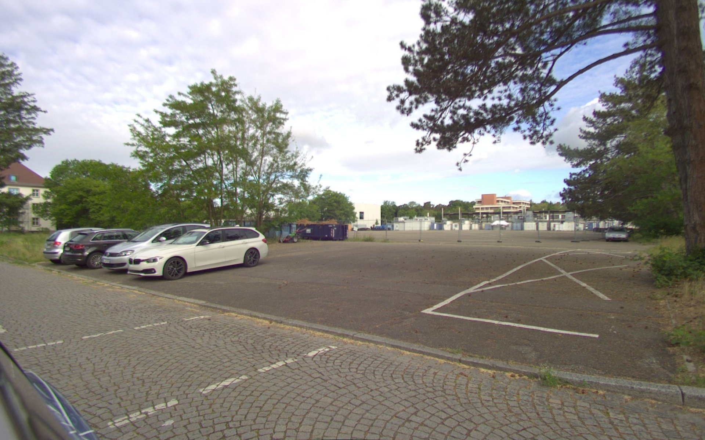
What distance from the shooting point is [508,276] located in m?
9.54

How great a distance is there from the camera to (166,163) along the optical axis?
18.6 meters

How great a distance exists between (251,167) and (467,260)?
1597 centimetres

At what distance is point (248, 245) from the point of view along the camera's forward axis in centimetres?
1275

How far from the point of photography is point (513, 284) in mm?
8489

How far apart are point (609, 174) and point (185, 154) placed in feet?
118

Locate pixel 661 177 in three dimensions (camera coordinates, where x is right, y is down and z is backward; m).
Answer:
(28.74, -3.68, -33.49)

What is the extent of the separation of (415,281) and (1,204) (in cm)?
7339

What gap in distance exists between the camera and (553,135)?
550 inches

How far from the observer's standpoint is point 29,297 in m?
8.08

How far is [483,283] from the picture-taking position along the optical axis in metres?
8.63

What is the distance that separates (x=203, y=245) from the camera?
11.5 meters

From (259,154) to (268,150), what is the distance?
750 mm

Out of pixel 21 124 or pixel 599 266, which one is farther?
pixel 21 124

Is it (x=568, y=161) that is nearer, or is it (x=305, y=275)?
(x=305, y=275)

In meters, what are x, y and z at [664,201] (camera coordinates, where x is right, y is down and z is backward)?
(27.14, -1.43, -31.28)

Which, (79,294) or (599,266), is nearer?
(79,294)

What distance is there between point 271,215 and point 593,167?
32923 millimetres

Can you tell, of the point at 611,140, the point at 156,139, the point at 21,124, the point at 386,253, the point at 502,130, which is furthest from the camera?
the point at 21,124

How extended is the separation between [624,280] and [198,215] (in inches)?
712

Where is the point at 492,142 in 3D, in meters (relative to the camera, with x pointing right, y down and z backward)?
(4.73, -2.41, -11.93)

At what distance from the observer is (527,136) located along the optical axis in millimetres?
14524

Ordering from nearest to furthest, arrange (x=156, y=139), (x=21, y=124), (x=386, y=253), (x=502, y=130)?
(x=502, y=130)
(x=386, y=253)
(x=156, y=139)
(x=21, y=124)
